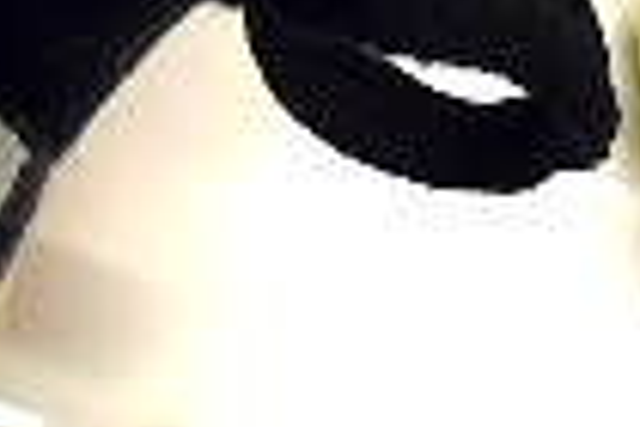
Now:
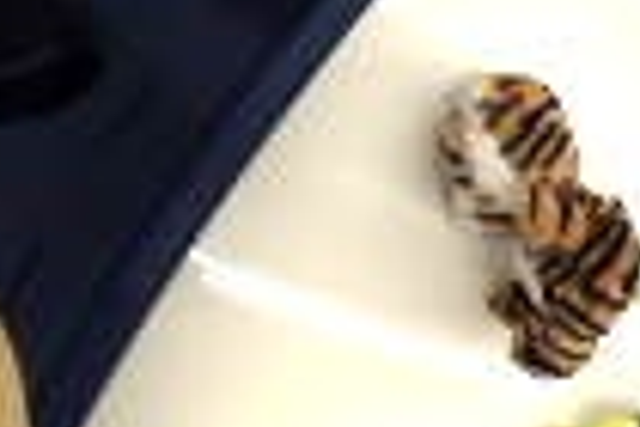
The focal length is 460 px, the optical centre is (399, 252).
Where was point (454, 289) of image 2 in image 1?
out of view
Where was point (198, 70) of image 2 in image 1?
out of view
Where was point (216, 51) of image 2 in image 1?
out of view
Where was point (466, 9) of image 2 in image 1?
out of view
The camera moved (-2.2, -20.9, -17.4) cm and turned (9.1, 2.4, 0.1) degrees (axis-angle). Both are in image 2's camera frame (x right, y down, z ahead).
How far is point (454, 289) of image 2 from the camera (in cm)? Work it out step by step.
Same point in image 1: out of view, so can't triangulate
Depth by eye: about 27.4 cm
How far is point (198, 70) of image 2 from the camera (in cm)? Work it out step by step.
Same point in image 1: out of view, so can't triangulate
Depth by eye: about 20.2 cm
